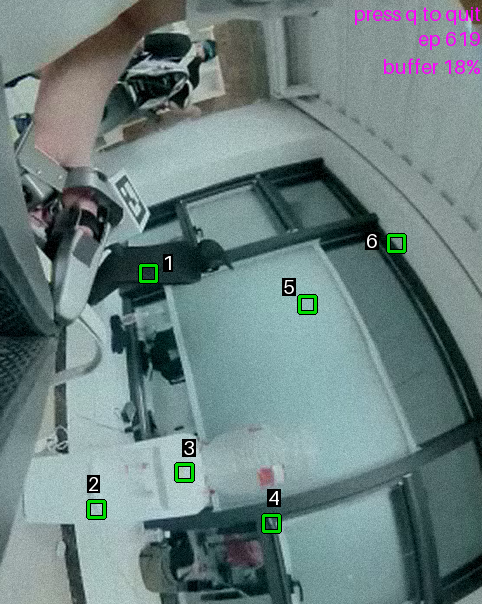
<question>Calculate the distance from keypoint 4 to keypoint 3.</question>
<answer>718 millimeters</answer>
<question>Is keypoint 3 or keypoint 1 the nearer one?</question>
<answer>Keypoint 3</answer>
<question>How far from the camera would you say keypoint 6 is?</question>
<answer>1760 millimeters</answer>
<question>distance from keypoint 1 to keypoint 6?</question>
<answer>1625 millimeters</answer>
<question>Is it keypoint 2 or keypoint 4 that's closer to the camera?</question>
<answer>Keypoint 2</answer>
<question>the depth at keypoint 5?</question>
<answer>1666 millimeters</answer>
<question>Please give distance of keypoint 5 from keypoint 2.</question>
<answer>1543 millimeters</answer>
